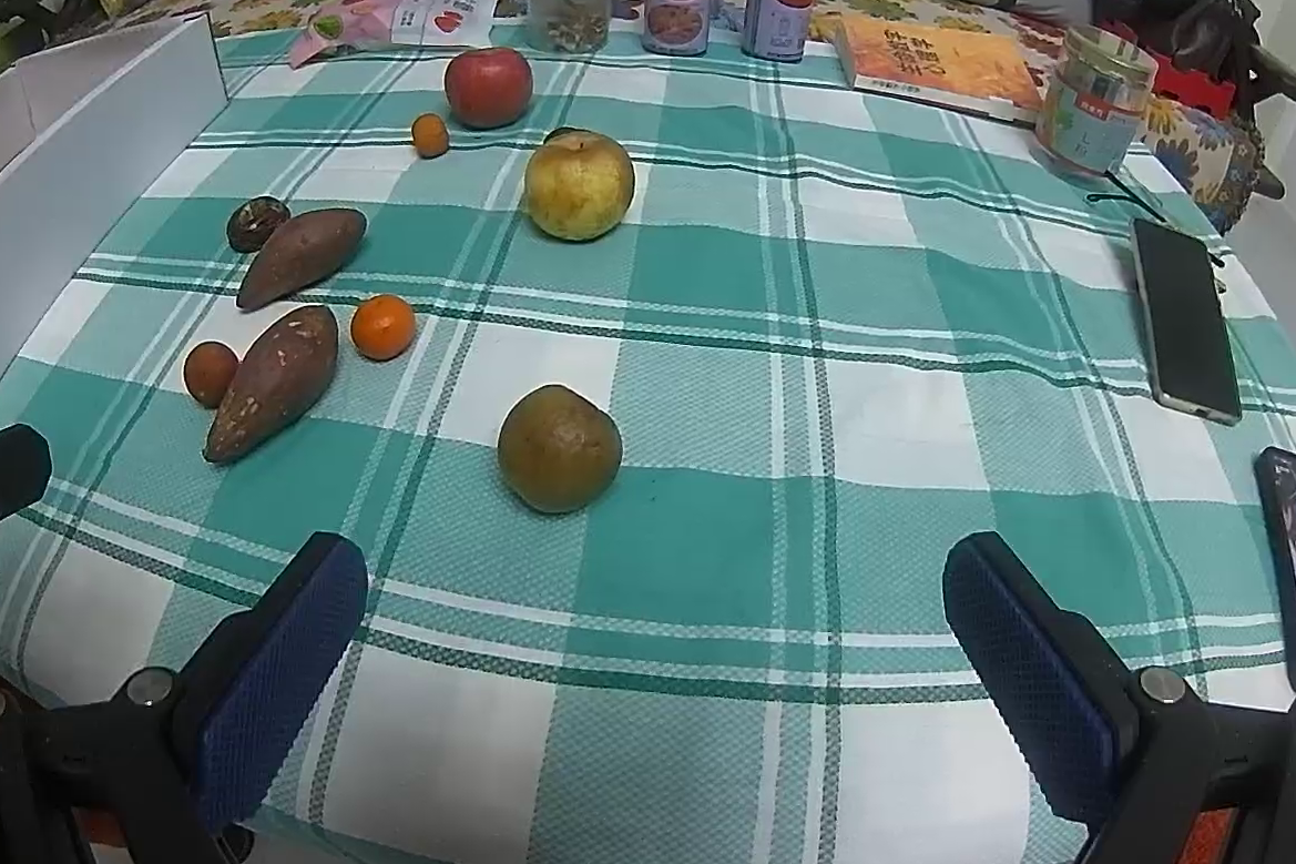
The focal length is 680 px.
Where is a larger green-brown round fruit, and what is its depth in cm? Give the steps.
Location: (558, 440)
Edge pixels: (507, 417), (606, 487)
Size in the image = √((606 − 507)² + (487 − 417)²) = 121 px
Physical size ≈ 4.7 cm
Depth = focal length × physical size ÷ size in the image = 680 × 4.7 ÷ 121 = 26.4 cm
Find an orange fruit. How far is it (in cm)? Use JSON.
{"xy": [385, 321], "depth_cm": 31.5}
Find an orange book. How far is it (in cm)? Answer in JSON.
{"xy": [963, 70], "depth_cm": 60.2}
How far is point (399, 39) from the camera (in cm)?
60.7
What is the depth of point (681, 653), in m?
0.23
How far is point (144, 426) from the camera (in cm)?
28.2
